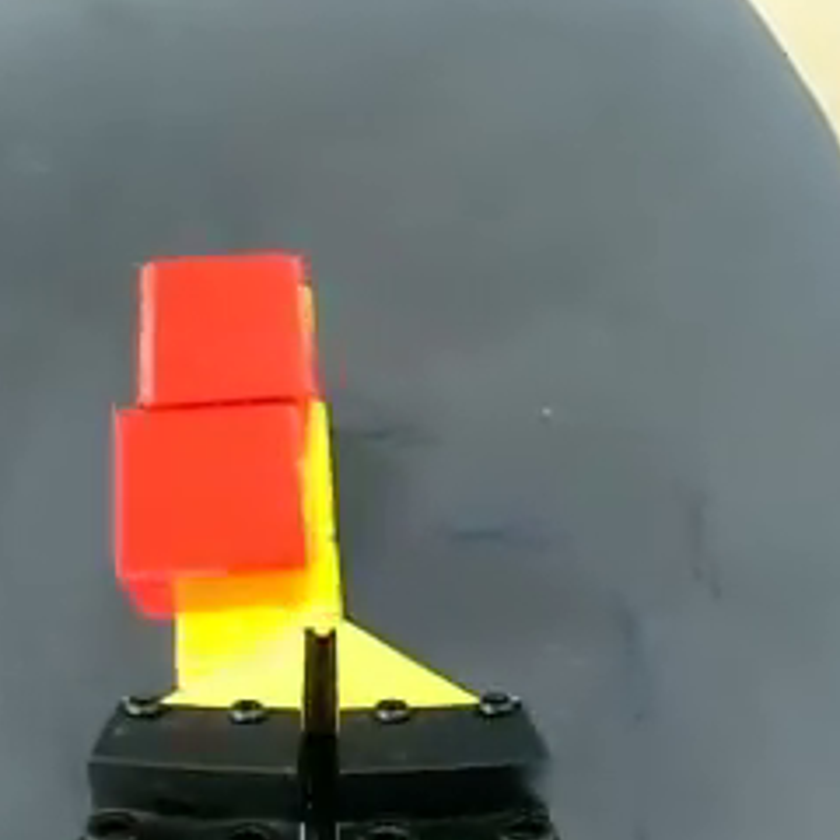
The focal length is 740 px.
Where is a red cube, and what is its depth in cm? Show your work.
Position in the image: (222, 316)
Opposite edges: (143, 332), (311, 328)
Span in pixels = √((311 − 143)² + (332 − 328)²) = 168 px
Physical span ≈ 3.0 cm
Depth = focal length × physical span / span in pixels = 740 × 3.0 / 168 = 13.2 cm
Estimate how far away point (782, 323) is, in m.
0.294
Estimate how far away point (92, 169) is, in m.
0.303
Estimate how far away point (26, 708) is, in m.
0.194
